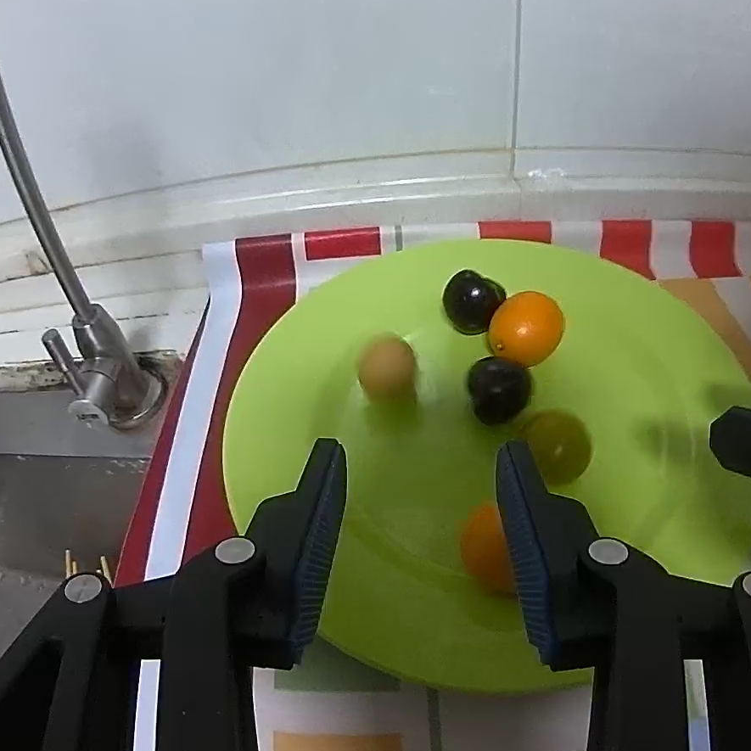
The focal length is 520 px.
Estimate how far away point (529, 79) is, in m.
0.251
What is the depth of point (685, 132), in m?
0.275
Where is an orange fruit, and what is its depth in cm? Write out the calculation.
Pixel: (528, 322)
Opposite edges: (493, 315), (560, 339)
Apparent span = √((560 − 493)² + (339 − 315)²) = 71 px
Real span ≈ 3.2 cm
Depth = focal length × real span ÷ apparent span = 520 × 3.2 ÷ 71 = 23.4 cm
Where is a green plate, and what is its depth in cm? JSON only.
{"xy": [641, 367], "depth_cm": 22.5}
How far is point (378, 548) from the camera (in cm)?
16.6
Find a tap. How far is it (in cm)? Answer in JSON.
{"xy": [113, 390], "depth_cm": 21.4}
